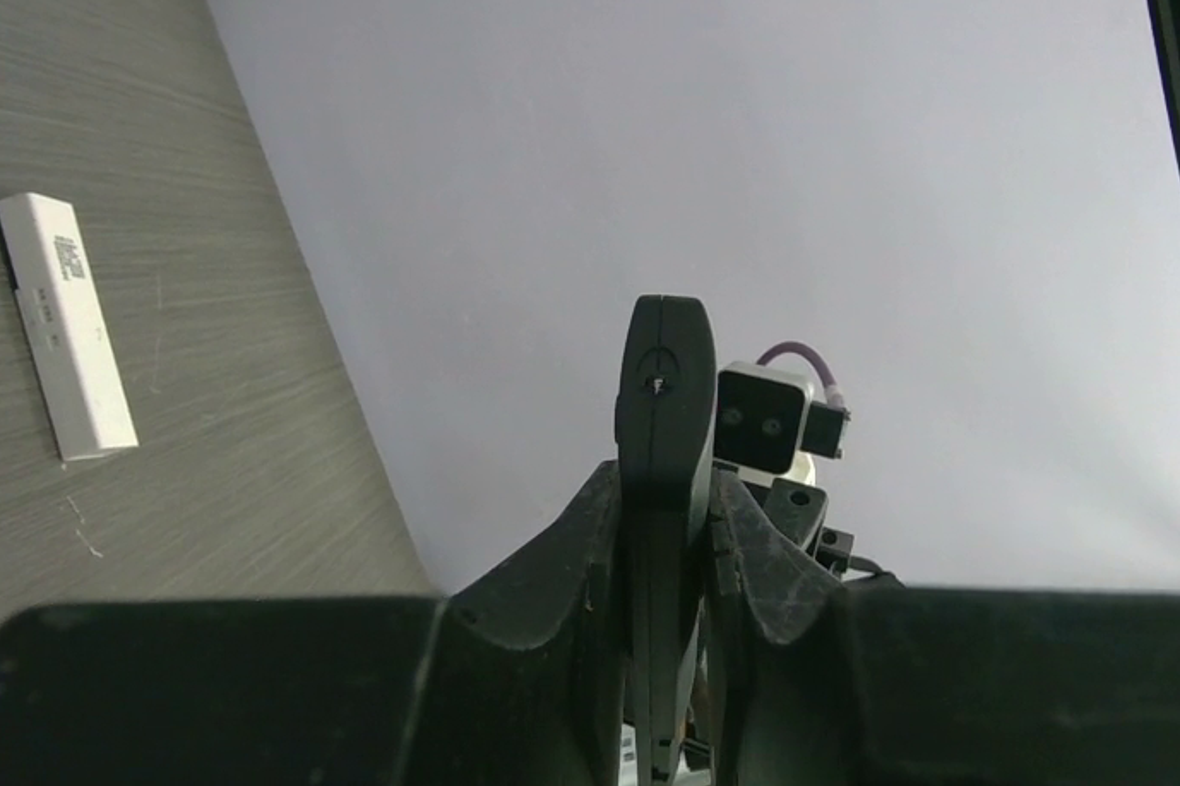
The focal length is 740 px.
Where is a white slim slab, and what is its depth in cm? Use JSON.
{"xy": [62, 324], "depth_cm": 41.0}
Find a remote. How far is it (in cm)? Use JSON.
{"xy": [667, 384], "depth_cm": 10.7}
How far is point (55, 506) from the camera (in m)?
0.40
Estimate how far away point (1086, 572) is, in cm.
88.1
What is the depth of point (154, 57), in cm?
60.6
